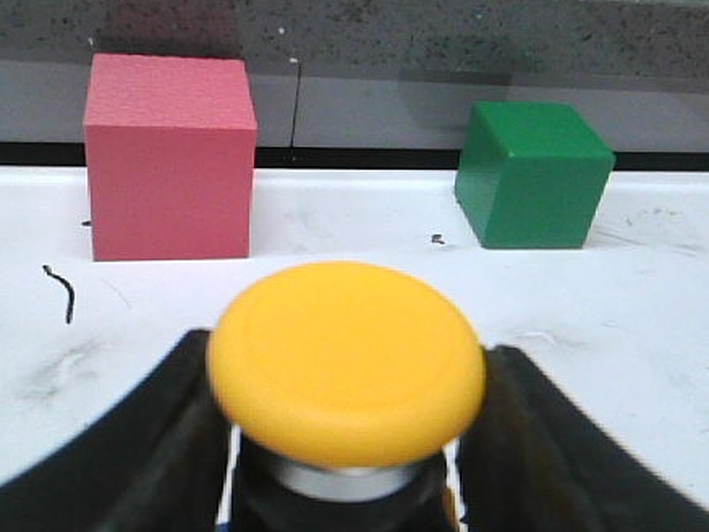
Reading the picture downward from its upper edge, which comes last, the pink cube @ column 170, row 120 or the yellow cap @ column 347, row 364?
The yellow cap.
Panning which way, left or right, would carry the pink cube @ column 170, row 120 out of view before it ever reaches the centre?
Right.
Which direction, right or left, in the image should the yellow cap @ column 347, row 364 be carried to place it onto the pink cube @ column 170, row 120?
Left.
